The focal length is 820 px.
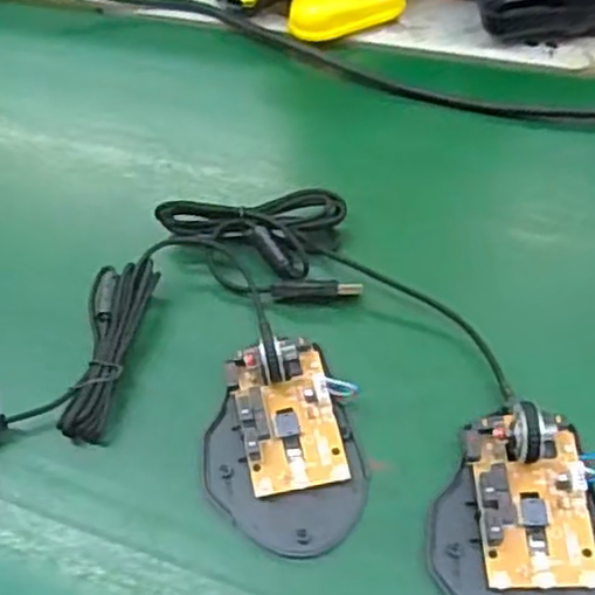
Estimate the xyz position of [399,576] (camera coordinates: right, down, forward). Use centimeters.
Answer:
(4.3, 12.2, 34.9)

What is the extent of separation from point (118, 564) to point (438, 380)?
0.174 m

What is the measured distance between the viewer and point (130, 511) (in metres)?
0.377

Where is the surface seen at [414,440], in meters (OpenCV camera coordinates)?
(0.053, 0.067, 0.382)

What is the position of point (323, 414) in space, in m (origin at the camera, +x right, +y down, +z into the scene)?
(0.011, 0.056, 0.386)

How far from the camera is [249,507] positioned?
0.369 m

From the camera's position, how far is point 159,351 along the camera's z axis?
0.426 m

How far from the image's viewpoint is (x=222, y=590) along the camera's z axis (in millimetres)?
350

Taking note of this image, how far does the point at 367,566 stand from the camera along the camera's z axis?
13.88 inches

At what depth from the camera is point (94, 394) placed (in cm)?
39.8

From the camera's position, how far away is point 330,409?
1.274 feet

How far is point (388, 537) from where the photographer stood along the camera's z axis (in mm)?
359

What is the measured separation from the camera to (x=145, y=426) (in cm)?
40.1
